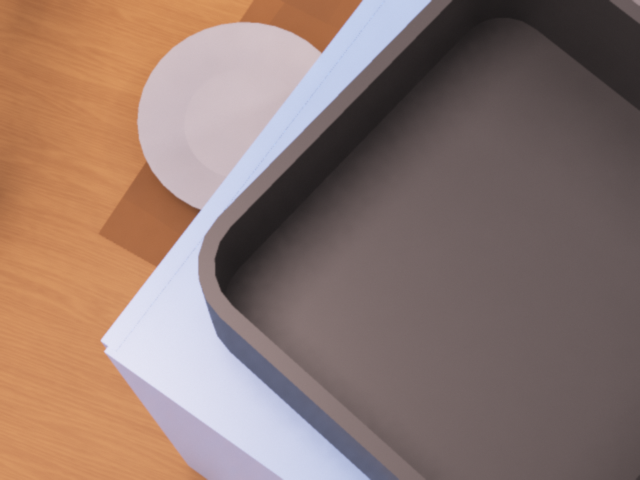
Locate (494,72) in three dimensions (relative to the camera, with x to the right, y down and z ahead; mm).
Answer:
(99, -95, 692)

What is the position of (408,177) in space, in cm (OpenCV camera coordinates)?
(4.9, -3.4, 67.3)

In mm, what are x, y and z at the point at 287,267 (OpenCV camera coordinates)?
(-17, 15, 657)

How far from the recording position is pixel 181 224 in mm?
1181

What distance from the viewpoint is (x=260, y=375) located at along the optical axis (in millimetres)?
627

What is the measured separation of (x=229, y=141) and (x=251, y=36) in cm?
11.1

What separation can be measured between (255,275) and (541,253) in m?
0.15

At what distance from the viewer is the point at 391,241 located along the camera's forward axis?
0.66 meters

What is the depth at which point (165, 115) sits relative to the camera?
1203 mm

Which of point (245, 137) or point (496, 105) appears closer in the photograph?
point (496, 105)

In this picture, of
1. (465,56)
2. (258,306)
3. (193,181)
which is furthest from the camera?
(193,181)

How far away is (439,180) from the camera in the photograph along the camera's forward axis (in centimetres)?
67.2

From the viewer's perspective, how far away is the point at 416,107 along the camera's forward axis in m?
0.69

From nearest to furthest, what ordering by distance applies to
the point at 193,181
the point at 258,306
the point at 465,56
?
the point at 258,306
the point at 465,56
the point at 193,181

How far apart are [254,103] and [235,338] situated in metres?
0.65

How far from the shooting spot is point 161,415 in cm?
78.3

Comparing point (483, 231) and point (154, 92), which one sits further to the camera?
point (154, 92)

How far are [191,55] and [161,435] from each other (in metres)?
0.38

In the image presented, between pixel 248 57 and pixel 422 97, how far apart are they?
22.17 inches

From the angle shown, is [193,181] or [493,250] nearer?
[493,250]

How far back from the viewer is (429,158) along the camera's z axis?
676 mm

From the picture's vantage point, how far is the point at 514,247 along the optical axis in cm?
66.1

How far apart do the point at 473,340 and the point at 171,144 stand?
2.005ft
